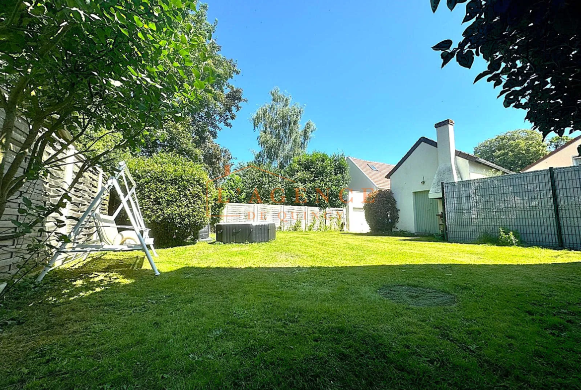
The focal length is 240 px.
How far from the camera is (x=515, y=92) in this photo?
182cm

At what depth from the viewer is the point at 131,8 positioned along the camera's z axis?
171 cm

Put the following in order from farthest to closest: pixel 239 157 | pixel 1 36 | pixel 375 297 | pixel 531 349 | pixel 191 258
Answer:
pixel 239 157 > pixel 191 258 > pixel 375 297 > pixel 531 349 > pixel 1 36

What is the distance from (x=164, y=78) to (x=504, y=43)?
2665 mm

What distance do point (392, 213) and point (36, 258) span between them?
13450mm

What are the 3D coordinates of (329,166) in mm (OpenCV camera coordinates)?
(2735, -1986, 16891)

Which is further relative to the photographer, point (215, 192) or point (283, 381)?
point (215, 192)

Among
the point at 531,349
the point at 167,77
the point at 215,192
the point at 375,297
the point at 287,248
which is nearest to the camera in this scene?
the point at 531,349

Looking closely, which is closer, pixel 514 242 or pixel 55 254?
pixel 55 254

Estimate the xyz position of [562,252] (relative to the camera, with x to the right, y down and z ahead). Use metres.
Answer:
(6.56, 1.38, 5.80)

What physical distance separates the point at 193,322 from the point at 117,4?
8.21ft

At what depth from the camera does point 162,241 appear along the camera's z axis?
23.3 feet

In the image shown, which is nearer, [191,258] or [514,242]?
[191,258]

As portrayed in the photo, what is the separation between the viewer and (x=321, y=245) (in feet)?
25.3

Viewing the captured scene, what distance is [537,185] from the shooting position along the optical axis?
6836 mm

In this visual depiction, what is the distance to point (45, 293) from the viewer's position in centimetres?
299

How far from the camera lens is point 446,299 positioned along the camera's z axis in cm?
276

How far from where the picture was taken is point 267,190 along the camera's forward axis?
62.2 ft

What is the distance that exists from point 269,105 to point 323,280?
20.1 meters

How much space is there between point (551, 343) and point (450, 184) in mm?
8255

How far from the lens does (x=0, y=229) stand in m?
2.92

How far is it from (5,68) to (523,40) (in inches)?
137

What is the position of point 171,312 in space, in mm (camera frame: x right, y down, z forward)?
(-1221, 1198, 2461)
